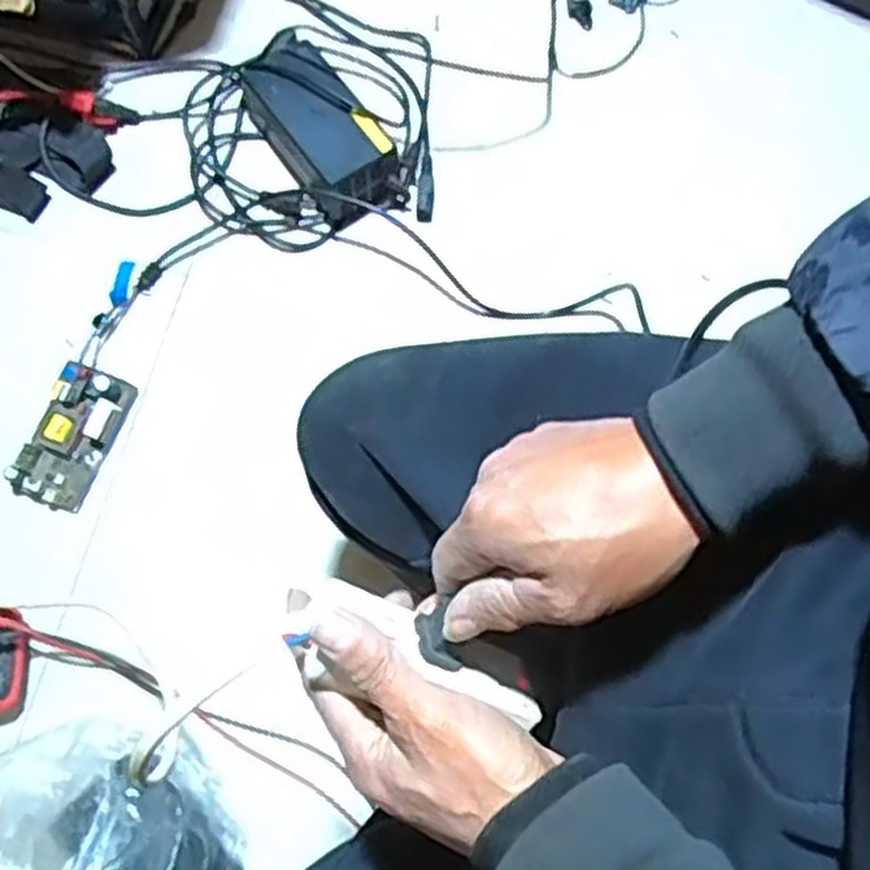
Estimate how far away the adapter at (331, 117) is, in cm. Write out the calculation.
Opposite edges: (269, 42), (393, 205)
Physical span ≈ 20.1 cm
Span in the image = √((393 - 269)² + (205 - 42)²) = 205 px
Focal length ≈ 930 px
Depth = focal length × physical span / span in the image = 930 × 20.1 / 205 = 91.2 cm
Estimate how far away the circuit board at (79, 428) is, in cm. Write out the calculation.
Opposite edges: (105, 372), (37, 503)
Physical span ≈ 13.4 cm
Span in the image = √((105 - 37)² + (503 - 372)²) = 148 px
Depth = focal length × physical span / span in the image = 930 × 13.4 / 148 = 84.2 cm
